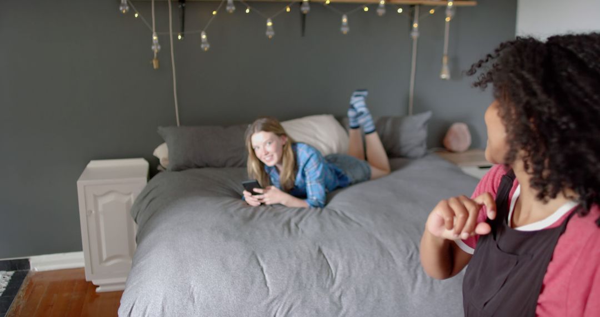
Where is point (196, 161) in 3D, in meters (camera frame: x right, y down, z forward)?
(-0.55, 0.01, 2.70)

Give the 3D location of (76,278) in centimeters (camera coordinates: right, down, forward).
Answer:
(-124, 66, 281)

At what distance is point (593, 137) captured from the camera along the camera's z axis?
0.65 m

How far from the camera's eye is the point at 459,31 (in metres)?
3.32

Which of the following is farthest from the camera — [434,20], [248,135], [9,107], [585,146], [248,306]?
[434,20]

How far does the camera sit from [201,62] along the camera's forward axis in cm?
294

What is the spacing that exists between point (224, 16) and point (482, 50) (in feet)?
5.66

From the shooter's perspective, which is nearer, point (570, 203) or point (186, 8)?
point (570, 203)

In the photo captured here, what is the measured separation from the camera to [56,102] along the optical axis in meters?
2.79

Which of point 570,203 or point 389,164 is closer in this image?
point 570,203

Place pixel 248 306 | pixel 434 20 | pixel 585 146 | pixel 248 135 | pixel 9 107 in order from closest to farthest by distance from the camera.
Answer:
1. pixel 585 146
2. pixel 248 306
3. pixel 248 135
4. pixel 9 107
5. pixel 434 20

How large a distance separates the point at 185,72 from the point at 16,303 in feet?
4.88

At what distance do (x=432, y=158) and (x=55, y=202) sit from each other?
2.17 metres

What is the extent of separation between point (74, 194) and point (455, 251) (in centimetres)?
252

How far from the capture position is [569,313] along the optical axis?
0.72 metres

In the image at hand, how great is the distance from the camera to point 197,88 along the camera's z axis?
2965 mm

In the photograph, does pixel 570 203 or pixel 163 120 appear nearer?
pixel 570 203

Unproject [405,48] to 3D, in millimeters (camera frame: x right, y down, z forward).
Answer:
(676, -701, 3238)

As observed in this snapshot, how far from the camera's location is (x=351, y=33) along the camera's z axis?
3127 millimetres

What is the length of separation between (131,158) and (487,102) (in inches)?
92.4

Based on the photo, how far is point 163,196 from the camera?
2246mm

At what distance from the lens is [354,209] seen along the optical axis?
81.5 inches

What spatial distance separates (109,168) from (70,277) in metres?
0.65
